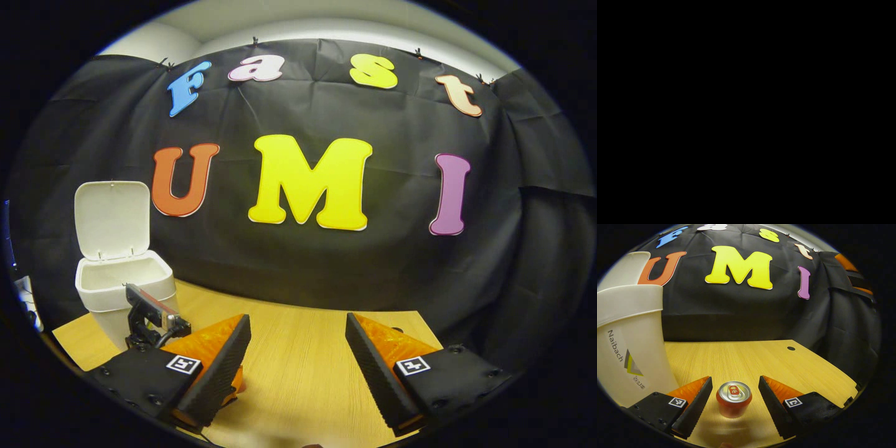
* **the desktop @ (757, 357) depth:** 17 inches
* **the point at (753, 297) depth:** 18 inches
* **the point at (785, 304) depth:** 21 inches
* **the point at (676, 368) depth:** 11 inches
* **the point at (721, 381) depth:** 10 inches
